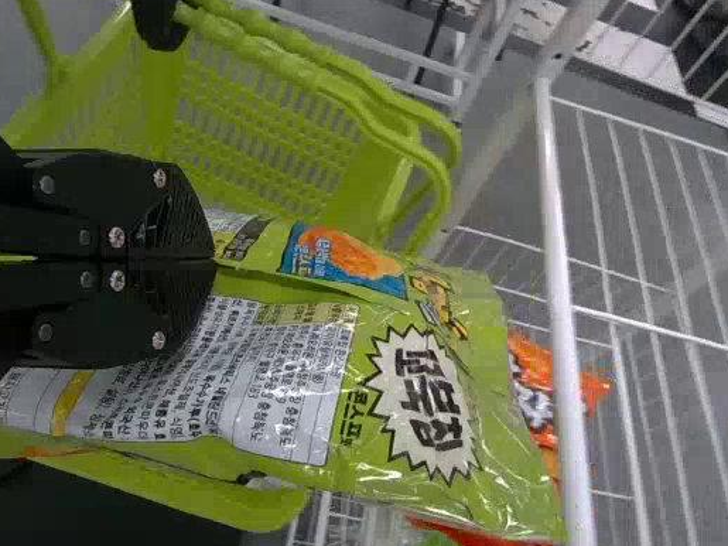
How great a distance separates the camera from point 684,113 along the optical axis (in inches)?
91.39

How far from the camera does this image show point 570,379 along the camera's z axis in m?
0.237

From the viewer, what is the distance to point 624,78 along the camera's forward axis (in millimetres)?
2319

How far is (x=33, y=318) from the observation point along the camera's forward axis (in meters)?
0.113

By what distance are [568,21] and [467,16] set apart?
2.034 meters

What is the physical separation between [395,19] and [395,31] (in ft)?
0.269

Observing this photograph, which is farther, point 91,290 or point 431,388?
point 431,388

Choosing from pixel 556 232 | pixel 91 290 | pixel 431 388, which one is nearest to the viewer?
pixel 91 290

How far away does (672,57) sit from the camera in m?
2.490

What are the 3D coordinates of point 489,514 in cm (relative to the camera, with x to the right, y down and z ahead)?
(3.4, 6.5, 14.9)

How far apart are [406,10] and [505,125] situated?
189.0cm

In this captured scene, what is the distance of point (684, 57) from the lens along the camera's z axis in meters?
2.526

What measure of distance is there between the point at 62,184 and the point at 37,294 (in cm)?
2.4

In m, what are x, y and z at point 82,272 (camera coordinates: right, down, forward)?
(-0.059, 0.000, 0.120)

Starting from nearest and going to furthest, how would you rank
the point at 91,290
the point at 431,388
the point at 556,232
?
the point at 91,290 → the point at 431,388 → the point at 556,232

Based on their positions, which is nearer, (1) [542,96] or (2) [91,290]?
(2) [91,290]

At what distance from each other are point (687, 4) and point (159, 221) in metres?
3.510

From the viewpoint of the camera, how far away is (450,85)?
6.062ft

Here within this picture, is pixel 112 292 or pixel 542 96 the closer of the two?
pixel 112 292

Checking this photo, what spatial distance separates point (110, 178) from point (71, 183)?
10 mm

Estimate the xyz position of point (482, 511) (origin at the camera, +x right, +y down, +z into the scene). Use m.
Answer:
(0.032, 0.063, 0.148)

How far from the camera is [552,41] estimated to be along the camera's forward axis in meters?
0.346

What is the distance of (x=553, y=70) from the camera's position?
1.162 ft
